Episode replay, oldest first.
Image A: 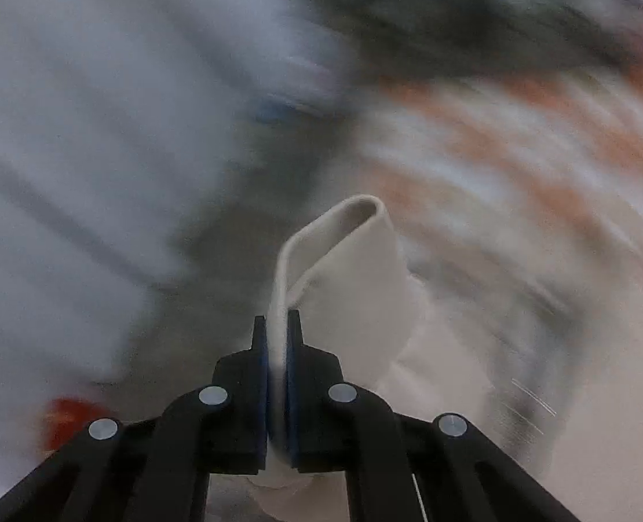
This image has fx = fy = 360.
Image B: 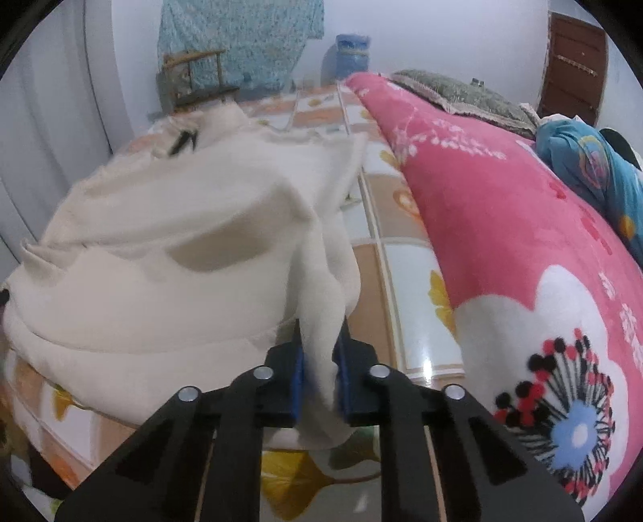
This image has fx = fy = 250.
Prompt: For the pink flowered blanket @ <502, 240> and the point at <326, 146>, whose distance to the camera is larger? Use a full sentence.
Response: Of the pink flowered blanket @ <502, 240> and the point at <326, 146>, the camera is farther from the point at <326, 146>.

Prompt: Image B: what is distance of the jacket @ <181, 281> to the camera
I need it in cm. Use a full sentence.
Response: Along the camera's viewing axis, the jacket @ <181, 281> is 14.6 centimetres out.

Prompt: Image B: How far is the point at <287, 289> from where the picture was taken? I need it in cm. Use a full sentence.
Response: The photo places the point at <287, 289> at a depth of 13.8 centimetres.

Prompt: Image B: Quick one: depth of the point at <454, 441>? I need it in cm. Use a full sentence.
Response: From where the picture was taken, the point at <454, 441> is about 4.7 centimetres away.

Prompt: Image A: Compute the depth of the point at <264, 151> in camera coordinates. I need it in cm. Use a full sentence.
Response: The point at <264, 151> has a depth from the camera of 160.4 centimetres.

